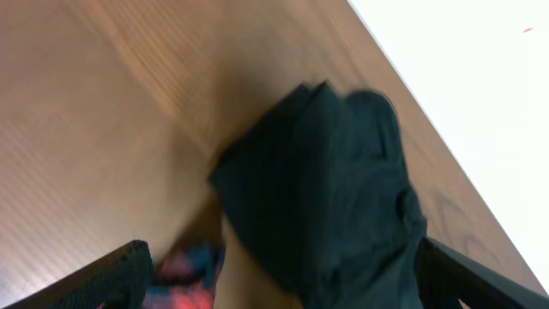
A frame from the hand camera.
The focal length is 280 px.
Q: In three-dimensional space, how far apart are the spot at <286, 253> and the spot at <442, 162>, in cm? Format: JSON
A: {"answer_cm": 35.4}
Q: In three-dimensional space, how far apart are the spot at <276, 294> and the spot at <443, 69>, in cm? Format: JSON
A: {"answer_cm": 40.5}
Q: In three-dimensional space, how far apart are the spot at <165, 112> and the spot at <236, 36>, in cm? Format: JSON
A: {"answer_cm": 13.4}
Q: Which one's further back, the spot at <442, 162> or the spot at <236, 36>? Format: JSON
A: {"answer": "spot at <442, 162>"}
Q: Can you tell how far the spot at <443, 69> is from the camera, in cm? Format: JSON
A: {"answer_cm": 42.7}
